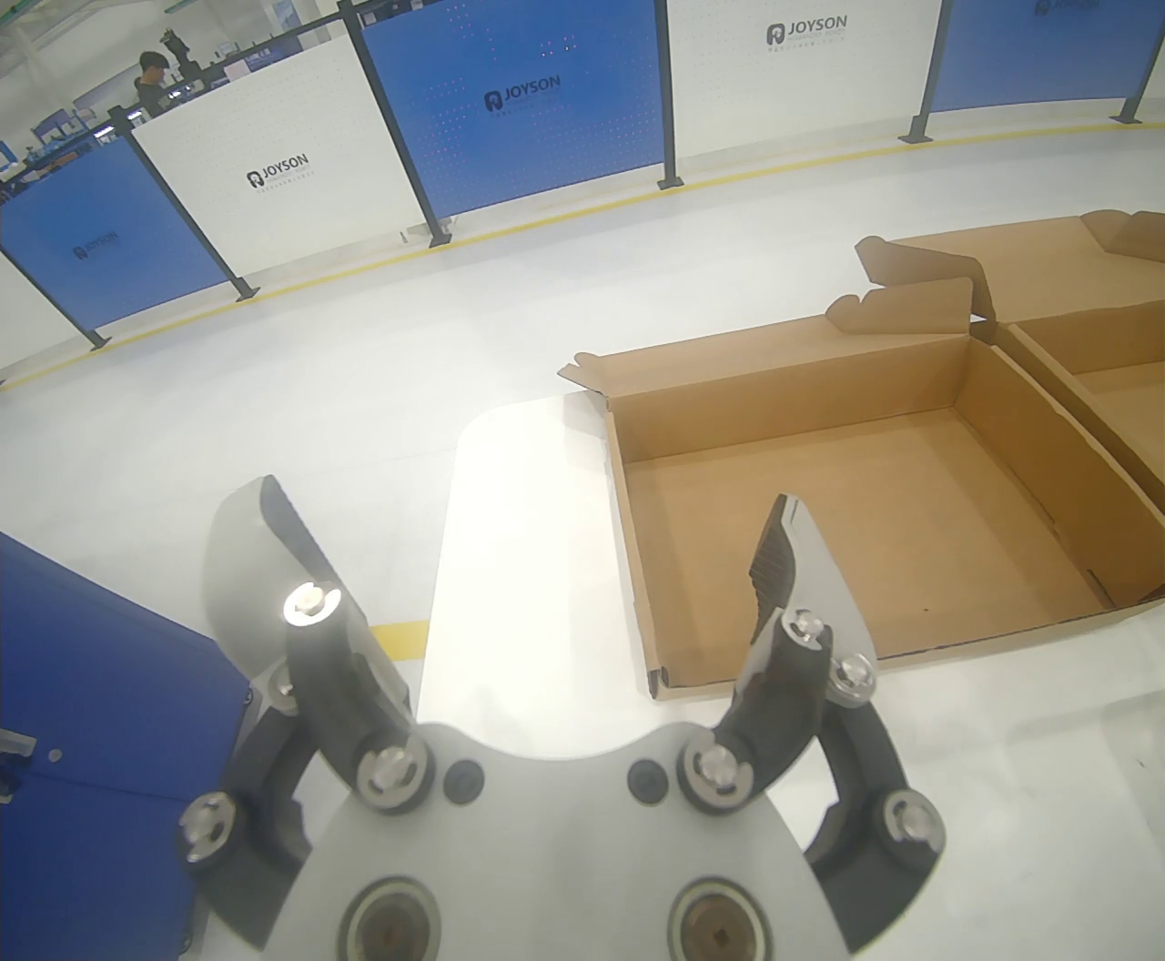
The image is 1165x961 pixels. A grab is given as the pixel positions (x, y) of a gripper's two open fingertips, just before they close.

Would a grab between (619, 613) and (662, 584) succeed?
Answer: Yes

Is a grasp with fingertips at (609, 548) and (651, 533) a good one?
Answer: Yes

